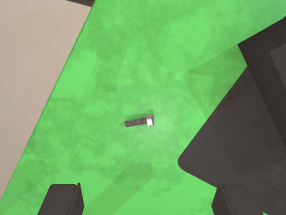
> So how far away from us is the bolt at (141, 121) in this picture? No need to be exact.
16 cm
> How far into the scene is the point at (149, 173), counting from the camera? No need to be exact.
19 cm
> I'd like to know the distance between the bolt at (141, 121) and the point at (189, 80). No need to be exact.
5 cm
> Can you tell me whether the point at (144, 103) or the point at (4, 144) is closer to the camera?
the point at (144, 103)
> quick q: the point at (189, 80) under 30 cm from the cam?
yes
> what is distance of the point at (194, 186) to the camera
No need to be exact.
19 cm
